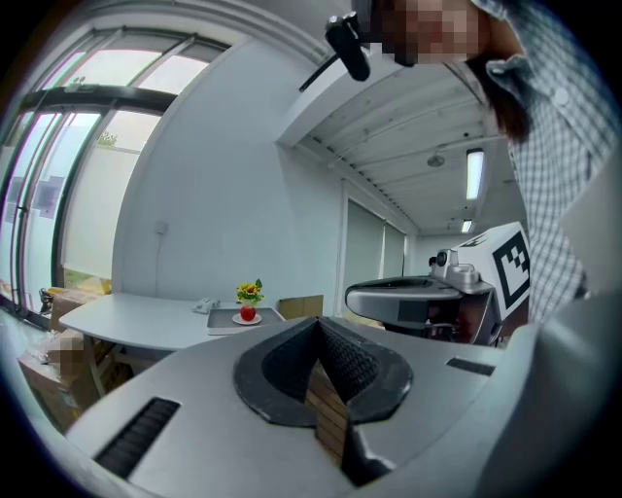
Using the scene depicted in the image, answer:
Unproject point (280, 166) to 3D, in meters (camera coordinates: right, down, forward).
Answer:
(-0.340, -0.869, 1.422)

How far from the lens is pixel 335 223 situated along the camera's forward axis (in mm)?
1965

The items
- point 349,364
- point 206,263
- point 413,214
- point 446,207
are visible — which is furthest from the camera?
point 413,214

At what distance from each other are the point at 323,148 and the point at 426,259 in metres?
4.673

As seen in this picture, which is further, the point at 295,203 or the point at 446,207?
the point at 446,207

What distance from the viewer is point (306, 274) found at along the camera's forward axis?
1.636m

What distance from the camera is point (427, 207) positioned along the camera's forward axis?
9.490ft

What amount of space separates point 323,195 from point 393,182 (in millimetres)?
1469

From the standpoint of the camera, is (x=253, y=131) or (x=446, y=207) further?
(x=446, y=207)

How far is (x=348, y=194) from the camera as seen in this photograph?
219.9 centimetres

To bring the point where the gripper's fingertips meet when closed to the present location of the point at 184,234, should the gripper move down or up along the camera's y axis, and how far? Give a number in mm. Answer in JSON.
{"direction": "up", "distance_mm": 157}

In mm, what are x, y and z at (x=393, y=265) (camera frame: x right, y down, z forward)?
(2178, 447, 3663)

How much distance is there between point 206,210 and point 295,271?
1.023 meters

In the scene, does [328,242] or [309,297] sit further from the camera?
[328,242]

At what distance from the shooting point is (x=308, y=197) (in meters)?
1.664

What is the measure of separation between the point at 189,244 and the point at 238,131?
3.752 feet

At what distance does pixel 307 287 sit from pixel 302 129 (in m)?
1.679

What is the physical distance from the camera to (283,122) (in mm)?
1340

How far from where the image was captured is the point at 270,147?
4.398ft

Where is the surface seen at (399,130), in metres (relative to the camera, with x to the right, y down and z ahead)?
(0.991, -1.338, 1.252)

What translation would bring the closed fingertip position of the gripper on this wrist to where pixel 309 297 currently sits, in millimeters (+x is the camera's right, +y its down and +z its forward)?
(-42, 505, 1522)

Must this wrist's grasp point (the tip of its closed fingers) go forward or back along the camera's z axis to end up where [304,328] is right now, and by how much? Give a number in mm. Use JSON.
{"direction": "back", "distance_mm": 21}

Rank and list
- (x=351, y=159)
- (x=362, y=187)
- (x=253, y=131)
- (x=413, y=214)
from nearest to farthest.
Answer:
(x=253, y=131) → (x=351, y=159) → (x=362, y=187) → (x=413, y=214)

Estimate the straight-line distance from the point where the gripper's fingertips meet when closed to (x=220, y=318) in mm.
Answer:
799

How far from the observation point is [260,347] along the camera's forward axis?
6.2 cm

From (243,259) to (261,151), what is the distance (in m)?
1.085

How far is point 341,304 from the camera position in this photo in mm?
1960
